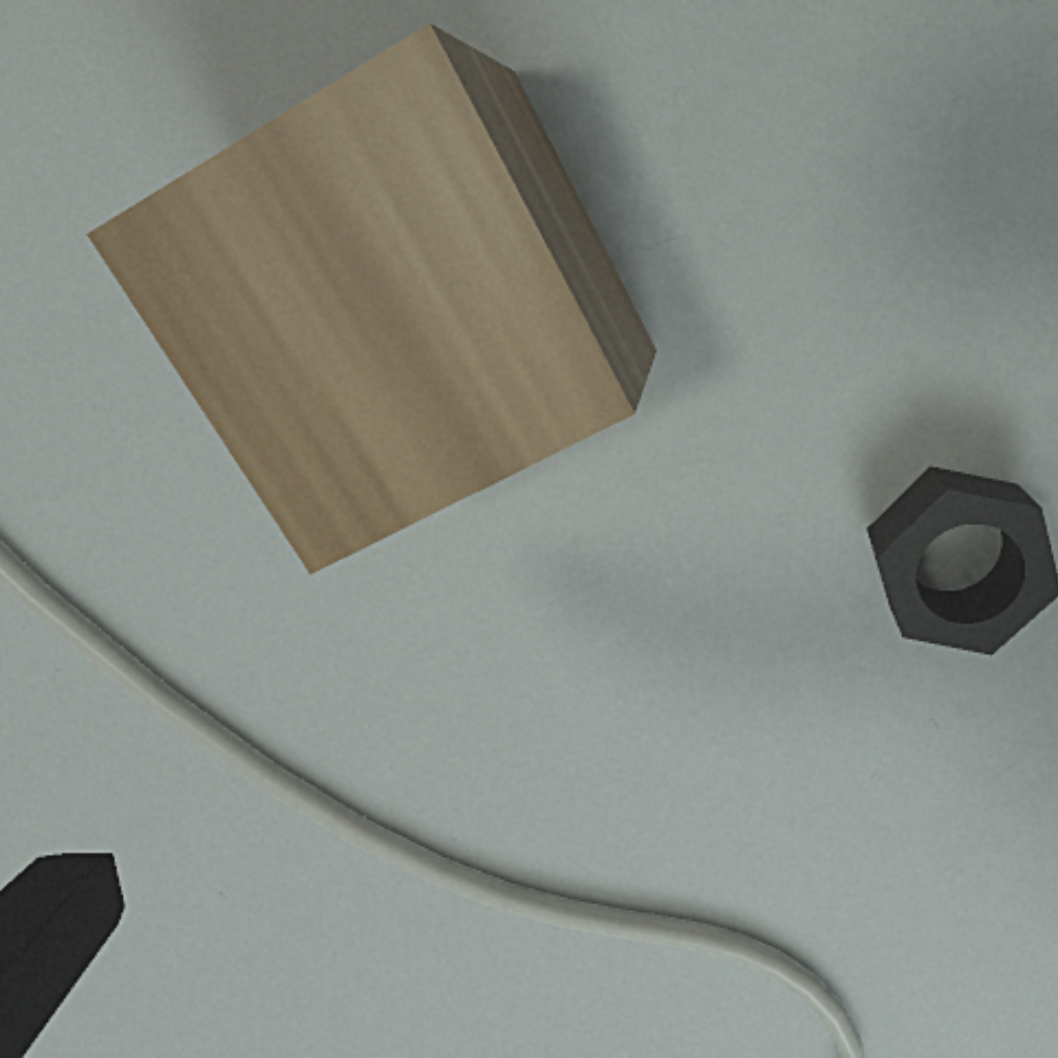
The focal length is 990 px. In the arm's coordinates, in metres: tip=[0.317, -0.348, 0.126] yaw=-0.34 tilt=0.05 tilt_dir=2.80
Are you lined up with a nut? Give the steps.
Nut: pixel (990, 596)
Spot straight below the gripper: (734, 521)
Offset right in the picture: about 0.042 m
Offset up in the picture: about -0.011 m
Picture right, in the arm's axes = (cos(yaw), sin(yaw)) = (cos(-0.34), sin(-0.34)) = (0.943, -0.333)
Picture up, in the arm's axes = (-sin(yaw), cos(yaw)) = (0.333, 0.943)
Move = offset right * picture right + offset up * picture up = 0.042 * (0.943, -0.333) + (-0.011) * (0.333, 0.943) = (0.036, -0.024) m
Target = tip + move = (0.317, -0.348) + (0.036, -0.024) = (0.353, -0.372) m
Distance to move = sqrt(0.036^2 + (-0.024)^2) = 0.043 m
Lined up (within 0.02 m)? 0.043 >= 0.02, so no
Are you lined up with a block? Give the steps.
Block: pixel (386, 296)
Spot straight below the gripper: (734, 521)
Offset right in the picture: about -0.042 m
Offset up in the picture: about 0.043 m
Picture right, in the arm's axes = (cos(yaw), sin(yaw)) = (cos(-0.34), sin(-0.34)) = (0.943, -0.333)
Picture up, in the arm's axes = (-sin(yaw), cos(yaw)) = (0.333, 0.943)
Move = offset right * picture right + offset up * picture up = -0.042 * (0.943, -0.333) + 0.043 * (0.333, 0.943) = (-0.025, 0.055) m
Target = tip + move = (0.317, -0.348) + (-0.025, 0.055) = (0.292, -0.293) m
Distance to move = sqrt((-0.025)^2 + 0.055^2) = 0.060 m
Lined up (within 0.02 m)? 0.060 >= 0.02, so no
